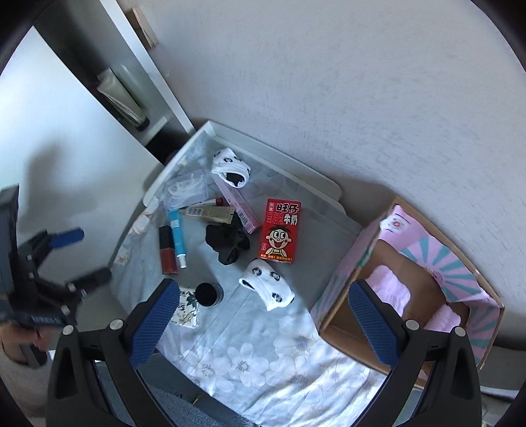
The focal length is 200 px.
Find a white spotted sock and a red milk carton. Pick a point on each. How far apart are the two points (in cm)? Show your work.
White spotted sock: at (267, 288), depth: about 25.7 cm
Red milk carton: at (280, 230), depth: about 27.7 cm
Gap across the image: about 7.9 cm
Depth gap = 27.7 - 25.7 = 2.0 cm
Straight-line distance = sqrt(gap across the image^2 + depth gap^2) = sqrt(7.9^2 + 2.0^2) = 8.1 cm
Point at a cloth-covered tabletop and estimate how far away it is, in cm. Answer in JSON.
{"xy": [263, 355], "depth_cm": 25.8}
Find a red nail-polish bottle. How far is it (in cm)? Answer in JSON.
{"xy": [167, 250], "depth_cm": 31.2}
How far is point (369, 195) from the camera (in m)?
0.235
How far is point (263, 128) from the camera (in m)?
0.265
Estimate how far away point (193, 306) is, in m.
0.292
